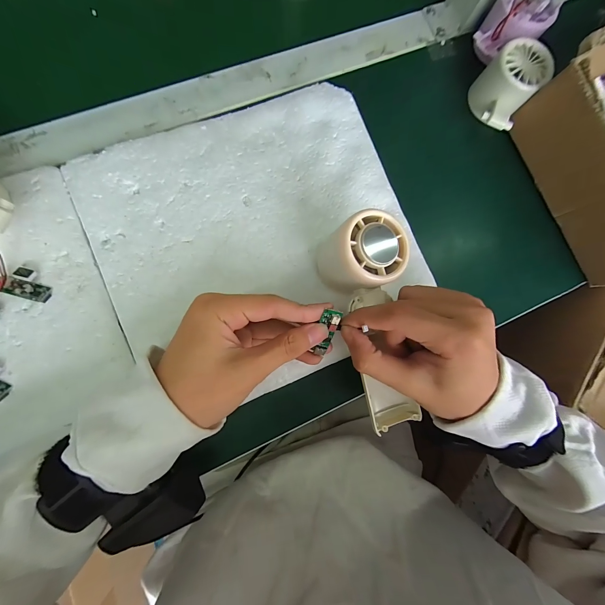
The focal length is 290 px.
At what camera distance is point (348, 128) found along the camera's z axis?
276 millimetres

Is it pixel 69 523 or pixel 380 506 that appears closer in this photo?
pixel 69 523

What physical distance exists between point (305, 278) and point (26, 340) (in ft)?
0.749

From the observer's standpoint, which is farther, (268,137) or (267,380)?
(268,137)

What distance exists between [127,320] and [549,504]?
37.5 cm

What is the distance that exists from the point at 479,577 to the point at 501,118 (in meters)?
0.407

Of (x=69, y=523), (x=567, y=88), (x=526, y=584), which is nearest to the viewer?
(x=69, y=523)

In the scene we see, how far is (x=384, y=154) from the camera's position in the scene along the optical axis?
0.435 metres

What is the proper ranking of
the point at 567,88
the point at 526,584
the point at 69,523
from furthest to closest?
the point at 567,88 > the point at 526,584 > the point at 69,523

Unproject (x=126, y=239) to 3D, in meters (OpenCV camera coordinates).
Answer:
(-0.150, -0.054, 0.244)

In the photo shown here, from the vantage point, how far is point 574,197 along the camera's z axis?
274mm

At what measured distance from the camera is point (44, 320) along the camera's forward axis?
227mm

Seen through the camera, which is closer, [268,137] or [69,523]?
[69,523]

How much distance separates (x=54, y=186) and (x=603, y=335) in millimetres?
550

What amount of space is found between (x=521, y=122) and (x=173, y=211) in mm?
346

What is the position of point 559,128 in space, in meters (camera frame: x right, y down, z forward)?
(0.232, -0.157, 0.259)

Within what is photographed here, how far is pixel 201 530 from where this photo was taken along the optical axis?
0.229m

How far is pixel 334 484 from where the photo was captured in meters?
0.296

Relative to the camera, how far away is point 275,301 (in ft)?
0.651

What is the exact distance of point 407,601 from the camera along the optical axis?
0.712 ft

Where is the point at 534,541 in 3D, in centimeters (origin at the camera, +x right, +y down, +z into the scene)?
(21.3, 22.0, 26.3)

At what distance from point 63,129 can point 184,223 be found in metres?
0.144

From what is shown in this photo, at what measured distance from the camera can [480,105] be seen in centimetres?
29.4
